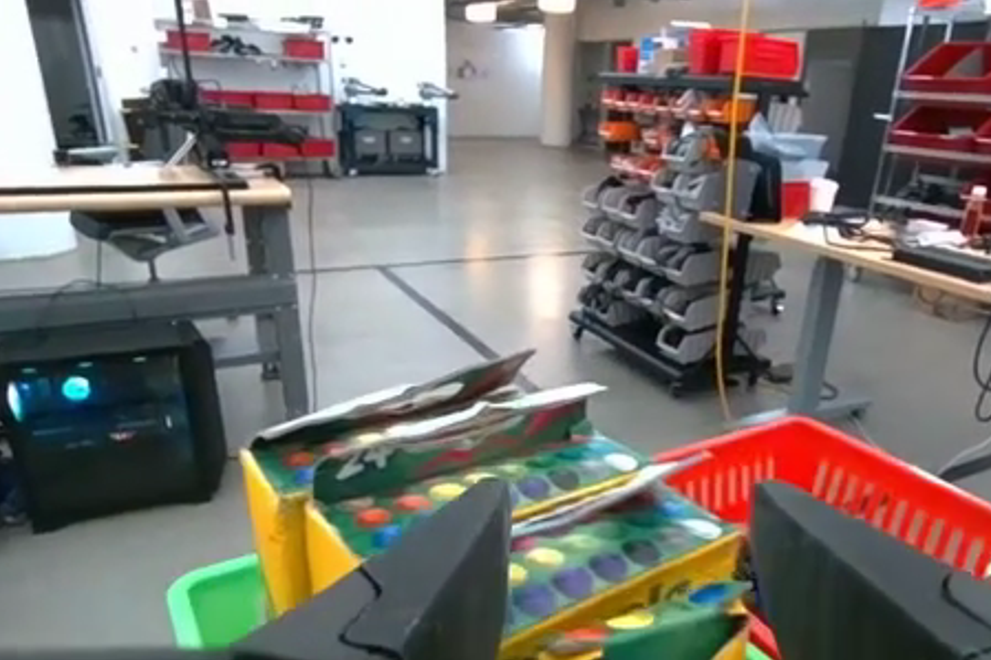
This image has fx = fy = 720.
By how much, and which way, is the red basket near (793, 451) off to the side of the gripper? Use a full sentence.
Measured left/right from the fingertips, the red basket near (793, 451) sits 7.9 centimeters right.

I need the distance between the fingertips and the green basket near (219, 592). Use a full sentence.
Measured at the fingertips, my distance to the green basket near (219, 592) is 12.6 centimeters.

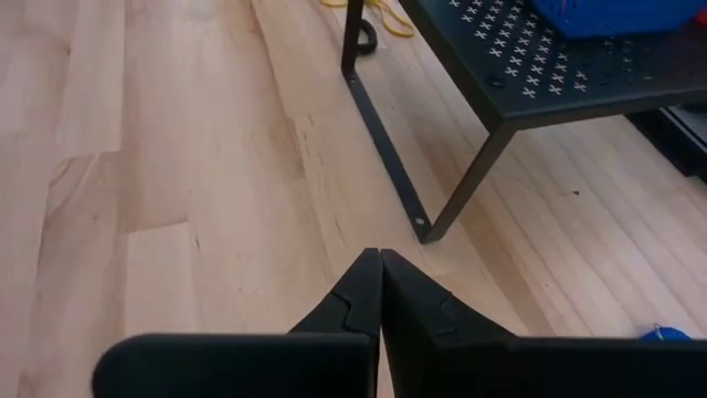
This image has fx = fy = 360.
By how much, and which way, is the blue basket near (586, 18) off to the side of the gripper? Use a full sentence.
Measured left/right from the fingertips, the blue basket near (586, 18) sits 11.3 centimeters right.

